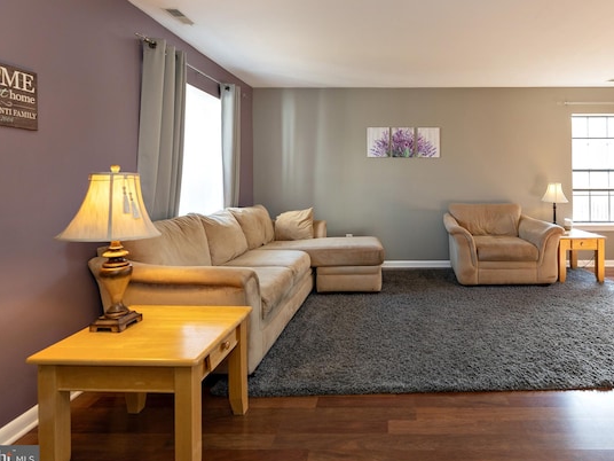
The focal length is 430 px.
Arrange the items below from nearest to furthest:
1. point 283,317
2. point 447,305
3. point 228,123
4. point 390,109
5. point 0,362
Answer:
point 0,362 → point 283,317 → point 447,305 → point 228,123 → point 390,109

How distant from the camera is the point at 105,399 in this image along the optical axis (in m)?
2.39

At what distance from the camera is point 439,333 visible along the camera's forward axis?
3183mm

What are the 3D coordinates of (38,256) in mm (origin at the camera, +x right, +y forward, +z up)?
(-1327, 2192, -127)

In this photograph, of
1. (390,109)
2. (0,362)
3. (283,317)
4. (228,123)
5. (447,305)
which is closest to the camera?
(0,362)

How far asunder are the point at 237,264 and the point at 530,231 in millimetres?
3319

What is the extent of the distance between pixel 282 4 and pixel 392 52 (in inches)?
56.8

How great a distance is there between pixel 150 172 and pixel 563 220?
515cm

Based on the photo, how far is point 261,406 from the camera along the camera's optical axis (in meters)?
2.25

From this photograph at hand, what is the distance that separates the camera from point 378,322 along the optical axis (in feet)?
11.4

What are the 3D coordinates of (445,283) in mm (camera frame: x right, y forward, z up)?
(1555, 4763, -598)

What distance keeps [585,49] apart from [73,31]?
4.20 metres

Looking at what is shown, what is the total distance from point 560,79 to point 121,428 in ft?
18.4

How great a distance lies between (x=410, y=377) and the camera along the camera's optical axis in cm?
246

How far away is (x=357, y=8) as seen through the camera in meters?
3.01

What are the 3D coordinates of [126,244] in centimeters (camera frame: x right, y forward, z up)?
(-107, 261, -8)

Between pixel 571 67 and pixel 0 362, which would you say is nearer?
pixel 0 362

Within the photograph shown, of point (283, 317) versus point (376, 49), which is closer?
point (283, 317)

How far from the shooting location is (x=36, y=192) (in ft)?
7.13

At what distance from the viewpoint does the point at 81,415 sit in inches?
87.4

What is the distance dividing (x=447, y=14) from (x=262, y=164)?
3.22 meters

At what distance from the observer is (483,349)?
2.85 meters

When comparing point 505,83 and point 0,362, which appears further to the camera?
point 505,83
